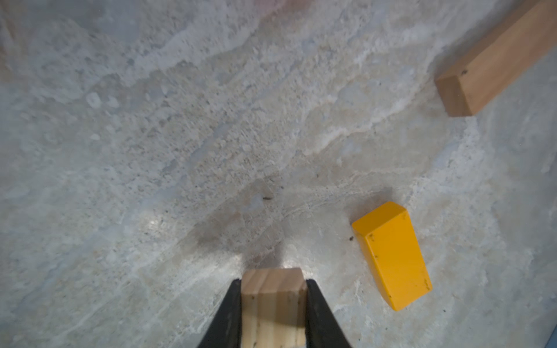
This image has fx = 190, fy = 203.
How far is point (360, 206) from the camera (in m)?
0.12
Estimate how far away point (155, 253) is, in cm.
10.5
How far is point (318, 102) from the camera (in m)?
0.10
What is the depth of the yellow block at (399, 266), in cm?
11.9
